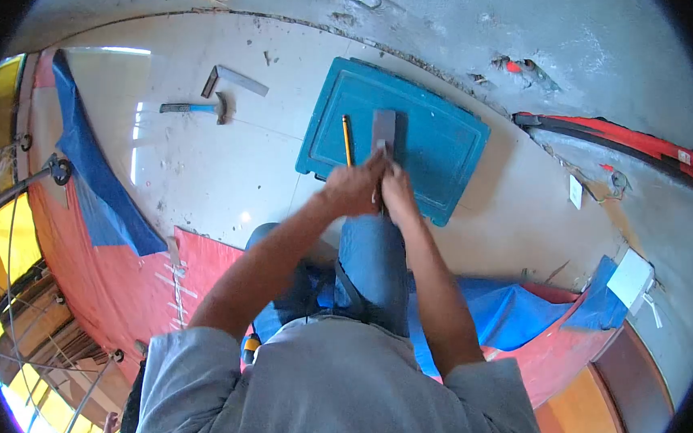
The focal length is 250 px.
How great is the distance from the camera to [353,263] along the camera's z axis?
564 mm

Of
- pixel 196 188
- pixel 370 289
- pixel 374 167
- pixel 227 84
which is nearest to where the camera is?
pixel 374 167

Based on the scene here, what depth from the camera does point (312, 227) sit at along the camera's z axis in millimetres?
407

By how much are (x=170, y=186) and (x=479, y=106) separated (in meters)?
1.011

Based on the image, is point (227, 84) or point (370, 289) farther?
point (227, 84)

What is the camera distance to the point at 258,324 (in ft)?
1.695

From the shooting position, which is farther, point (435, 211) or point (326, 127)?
point (435, 211)

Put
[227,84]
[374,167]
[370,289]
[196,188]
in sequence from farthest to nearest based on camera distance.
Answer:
[196,188] → [227,84] → [370,289] → [374,167]

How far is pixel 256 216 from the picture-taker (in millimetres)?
733

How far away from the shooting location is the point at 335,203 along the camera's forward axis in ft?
1.402

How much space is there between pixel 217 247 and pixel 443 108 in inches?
32.21

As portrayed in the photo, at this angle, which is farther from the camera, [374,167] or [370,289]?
[370,289]

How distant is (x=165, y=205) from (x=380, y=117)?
788 millimetres

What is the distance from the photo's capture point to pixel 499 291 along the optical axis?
76.0cm

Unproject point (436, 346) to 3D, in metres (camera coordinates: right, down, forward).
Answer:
(0.154, 0.222, 0.364)

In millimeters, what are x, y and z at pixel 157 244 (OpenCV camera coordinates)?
(-776, 109, 800)

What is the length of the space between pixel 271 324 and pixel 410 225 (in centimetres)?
37.0

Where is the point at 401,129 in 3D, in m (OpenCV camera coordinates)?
(0.123, -0.195, 0.523)

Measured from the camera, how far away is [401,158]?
54.2 cm

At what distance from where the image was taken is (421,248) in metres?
0.414

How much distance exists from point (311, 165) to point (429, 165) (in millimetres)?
279

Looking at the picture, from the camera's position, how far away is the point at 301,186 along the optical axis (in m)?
0.695

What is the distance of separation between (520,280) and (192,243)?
1235 millimetres
